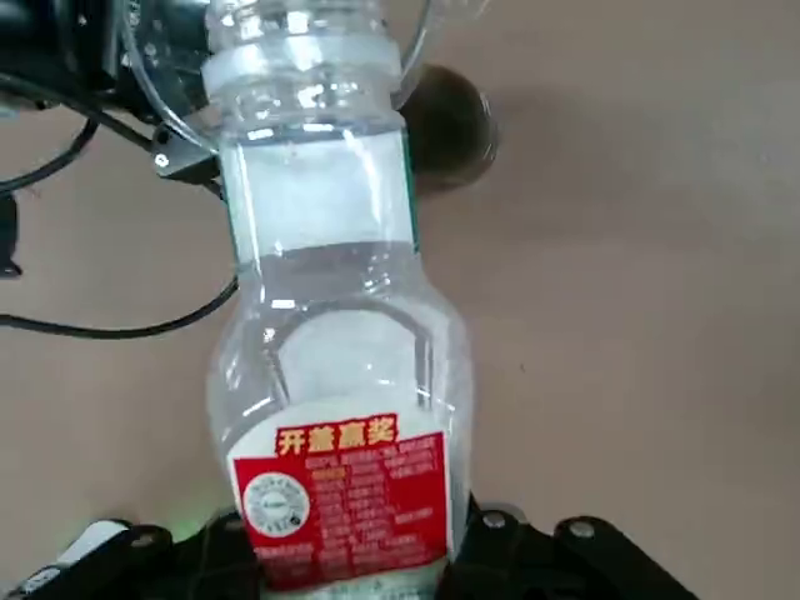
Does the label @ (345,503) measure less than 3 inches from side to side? Yes.
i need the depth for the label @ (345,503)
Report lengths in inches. Approximately 3.5 inches.
